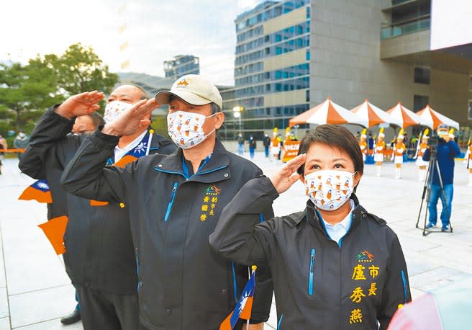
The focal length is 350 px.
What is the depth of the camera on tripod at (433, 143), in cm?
655.5
